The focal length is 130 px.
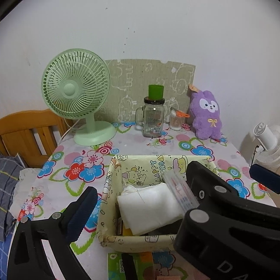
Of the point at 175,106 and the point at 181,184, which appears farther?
the point at 175,106

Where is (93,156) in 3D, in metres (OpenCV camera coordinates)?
(-0.144, 0.051, 0.393)

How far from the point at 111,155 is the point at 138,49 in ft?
1.39

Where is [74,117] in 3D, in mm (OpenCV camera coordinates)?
(-204, -72, 378)

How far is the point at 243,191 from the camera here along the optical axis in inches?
10.25

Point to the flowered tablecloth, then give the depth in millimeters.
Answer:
[127, 142], 465 millimeters

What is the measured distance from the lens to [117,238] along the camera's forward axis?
117 millimetres

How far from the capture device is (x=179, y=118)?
0.51m

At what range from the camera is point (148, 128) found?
18.32 inches

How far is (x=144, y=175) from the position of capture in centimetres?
25.7

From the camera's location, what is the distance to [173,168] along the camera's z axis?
25.0cm

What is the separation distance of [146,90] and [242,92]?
0.52 meters

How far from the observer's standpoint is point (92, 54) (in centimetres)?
27.3

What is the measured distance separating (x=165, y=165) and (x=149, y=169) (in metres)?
0.03

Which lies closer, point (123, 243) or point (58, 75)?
point (123, 243)

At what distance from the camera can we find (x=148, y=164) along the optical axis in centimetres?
24.4

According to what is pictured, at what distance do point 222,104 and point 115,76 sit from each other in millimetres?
527

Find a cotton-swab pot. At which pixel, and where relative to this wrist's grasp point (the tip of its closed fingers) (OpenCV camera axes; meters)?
(175,122), offset (0.137, -0.120, 0.401)

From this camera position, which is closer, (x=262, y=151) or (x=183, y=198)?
(x=183, y=198)
